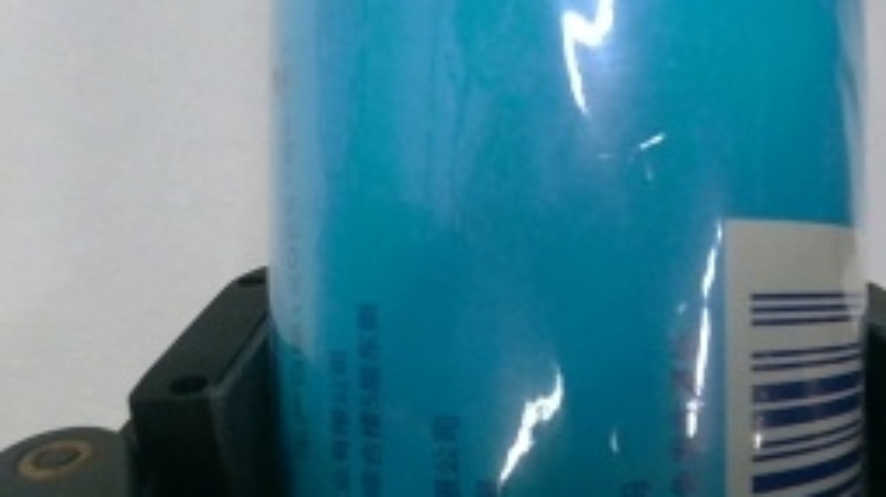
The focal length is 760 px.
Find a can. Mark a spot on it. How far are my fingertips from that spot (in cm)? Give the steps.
Where the fingertips would meet: at (566, 376), depth ≈ 11.2 cm
Can: at (562, 264), depth ≈ 6.4 cm
Forward = object depth - fingertip depth = 6.4 - 11.2 = -4.8 cm
Right of the fingertips ≈ -0.5 cm
Down from the fingertips ≈ -1.2 cm
Total distance = √(forward² + right² + down²) = √((-4.8)² + (-0.5)² + (-1.2)²) = 5.0 cm
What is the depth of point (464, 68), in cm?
6.4
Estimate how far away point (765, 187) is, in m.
0.067
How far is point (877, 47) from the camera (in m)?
0.126
